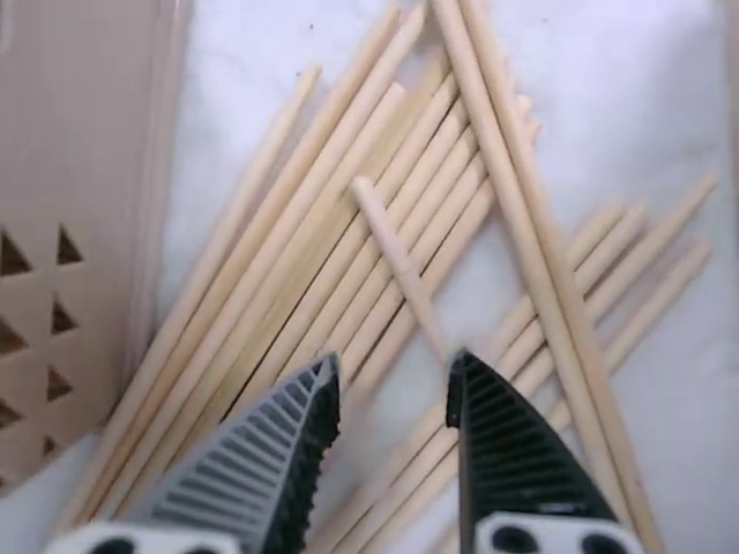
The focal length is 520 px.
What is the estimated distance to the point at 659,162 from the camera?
132 millimetres

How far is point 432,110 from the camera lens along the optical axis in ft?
0.447

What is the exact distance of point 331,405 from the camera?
0.126 m

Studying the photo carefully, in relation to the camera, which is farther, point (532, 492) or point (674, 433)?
point (674, 433)

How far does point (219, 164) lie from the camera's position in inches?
5.74

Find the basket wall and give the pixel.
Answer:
(69, 231)

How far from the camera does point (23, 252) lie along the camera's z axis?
10.1 centimetres

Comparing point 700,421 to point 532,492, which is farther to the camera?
point 700,421

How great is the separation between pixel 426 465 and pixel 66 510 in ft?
0.343

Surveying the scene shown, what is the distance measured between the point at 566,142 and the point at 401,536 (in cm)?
11.8

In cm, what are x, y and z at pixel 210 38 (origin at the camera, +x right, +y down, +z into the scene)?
(-3.9, -6.1, 14.0)

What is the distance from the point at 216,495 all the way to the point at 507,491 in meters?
0.049

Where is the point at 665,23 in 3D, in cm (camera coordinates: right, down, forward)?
(7.6, -6.1, 12.9)

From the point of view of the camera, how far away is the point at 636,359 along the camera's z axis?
0.137 meters

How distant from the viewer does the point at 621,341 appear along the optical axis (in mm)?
135

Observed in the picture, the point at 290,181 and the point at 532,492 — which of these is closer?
the point at 532,492

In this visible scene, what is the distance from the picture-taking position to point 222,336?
0.478 ft

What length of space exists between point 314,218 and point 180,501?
7.6cm
